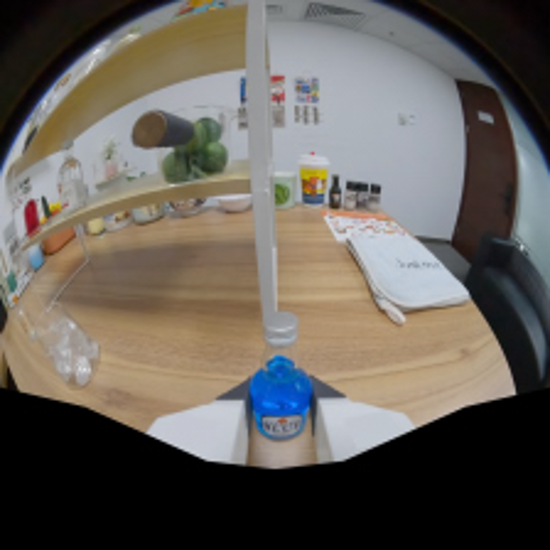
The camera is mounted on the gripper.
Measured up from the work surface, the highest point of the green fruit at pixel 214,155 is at 7.3 inches.
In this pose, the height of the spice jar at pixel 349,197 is 2.8 inches.
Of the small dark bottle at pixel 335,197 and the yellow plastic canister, the yellow plastic canister is taller.
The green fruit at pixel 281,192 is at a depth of 21.1 inches.
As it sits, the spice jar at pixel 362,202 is 2.8 inches tall.
